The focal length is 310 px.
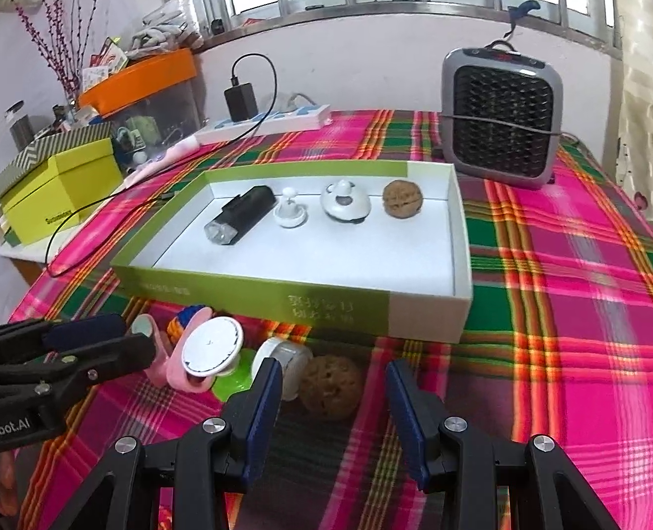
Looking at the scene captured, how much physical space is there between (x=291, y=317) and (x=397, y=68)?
1.777 feet

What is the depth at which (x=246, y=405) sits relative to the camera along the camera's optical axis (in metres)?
0.085

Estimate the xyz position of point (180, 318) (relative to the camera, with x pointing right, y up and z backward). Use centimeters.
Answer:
(-8.9, -3.1, -16.9)

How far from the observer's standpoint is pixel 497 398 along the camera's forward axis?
119 mm

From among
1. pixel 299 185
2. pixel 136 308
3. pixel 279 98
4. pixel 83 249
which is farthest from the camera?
pixel 279 98

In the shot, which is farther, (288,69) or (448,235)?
(288,69)

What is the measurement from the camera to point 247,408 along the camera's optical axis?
0.272 feet

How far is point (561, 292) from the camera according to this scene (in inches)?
6.10

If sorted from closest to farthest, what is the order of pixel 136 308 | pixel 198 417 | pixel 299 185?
pixel 198 417 < pixel 136 308 < pixel 299 185

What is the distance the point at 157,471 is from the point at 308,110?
506mm

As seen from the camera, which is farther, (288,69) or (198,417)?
(288,69)

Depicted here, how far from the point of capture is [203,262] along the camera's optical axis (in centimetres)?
22.8

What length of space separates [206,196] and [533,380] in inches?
12.47

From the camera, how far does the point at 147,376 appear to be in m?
0.156

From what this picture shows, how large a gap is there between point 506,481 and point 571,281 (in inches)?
6.44

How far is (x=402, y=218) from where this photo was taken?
0.754ft

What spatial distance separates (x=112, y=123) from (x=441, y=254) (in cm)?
63.0

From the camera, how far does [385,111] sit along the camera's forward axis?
489 millimetres

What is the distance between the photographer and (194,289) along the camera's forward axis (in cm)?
17.3

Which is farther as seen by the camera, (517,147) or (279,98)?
(279,98)

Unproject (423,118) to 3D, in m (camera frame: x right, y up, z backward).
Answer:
(0.156, 0.243, -0.443)

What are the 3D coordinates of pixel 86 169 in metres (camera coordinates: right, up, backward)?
(-0.406, 0.171, -0.381)

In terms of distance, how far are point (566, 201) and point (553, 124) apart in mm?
82
